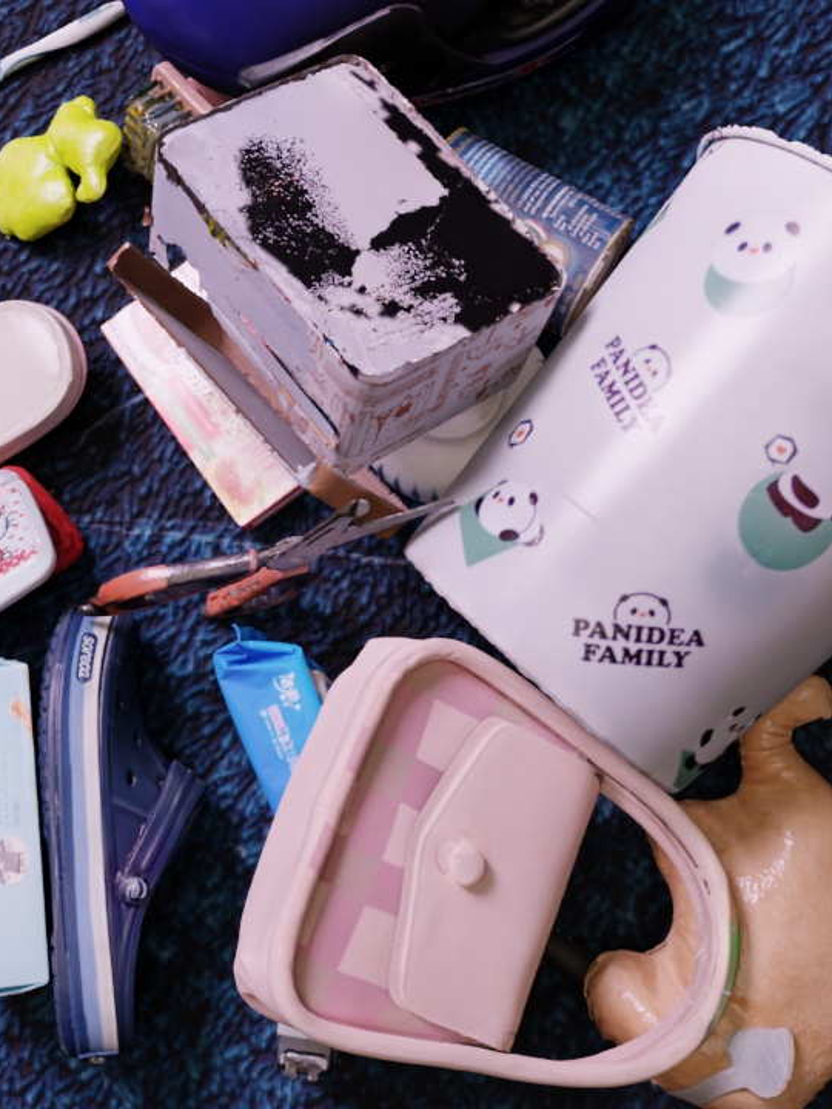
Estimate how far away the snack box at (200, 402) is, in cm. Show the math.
Opposite edges: (118, 312), (273, 514)
True size parallel to the image plane ≈ 15.0 cm
Apparent size = √((273 - 118)² + (514 - 312)²) = 255 px
Focal length ≈ 1410 px
Depth = focal length × true size / apparent size = 1410 × 15.0 / 255 = 82.9 cm
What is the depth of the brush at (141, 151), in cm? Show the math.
Opposite edges: (195, 79), (155, 257)
True size parallel to the image plane ≈ 10.8 cm
Apparent size = √((195 - 155)² + (257 - 79)²) = 182 px
Depth = focal length × true size / apparent size = 1410 × 10.8 / 182 = 83.7 cm
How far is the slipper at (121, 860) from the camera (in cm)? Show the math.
Opposite edges: (113, 615), (113, 1056)
True size parallel to the image plane ≈ 24.2 cm
Apparent size = 1056 - 615 = 441 px
Depth = focal length × true size / apparent size = 1410 × 24.2 / 441 = 77.4 cm
